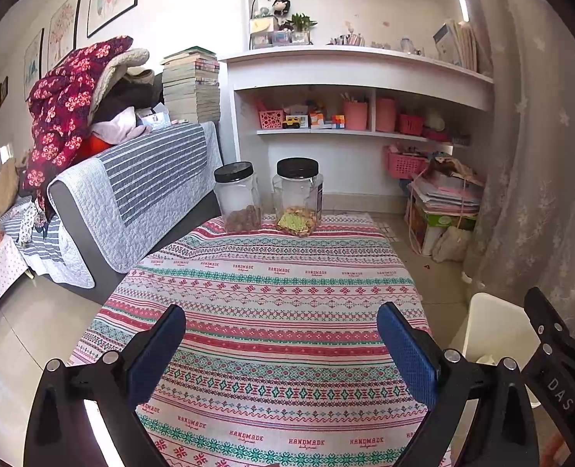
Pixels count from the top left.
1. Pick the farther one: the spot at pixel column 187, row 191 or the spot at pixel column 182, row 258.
The spot at pixel column 187, row 191
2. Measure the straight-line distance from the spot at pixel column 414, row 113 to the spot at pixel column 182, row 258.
Approximately 108.5 cm
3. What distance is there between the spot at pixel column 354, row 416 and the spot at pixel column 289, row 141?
Approximately 112.1 cm
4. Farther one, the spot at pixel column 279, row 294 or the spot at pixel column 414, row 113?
The spot at pixel column 414, row 113
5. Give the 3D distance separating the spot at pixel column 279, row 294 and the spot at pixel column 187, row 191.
Approximately 59.4 cm
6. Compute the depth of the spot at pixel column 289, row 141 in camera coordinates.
Approximately 111.0 cm
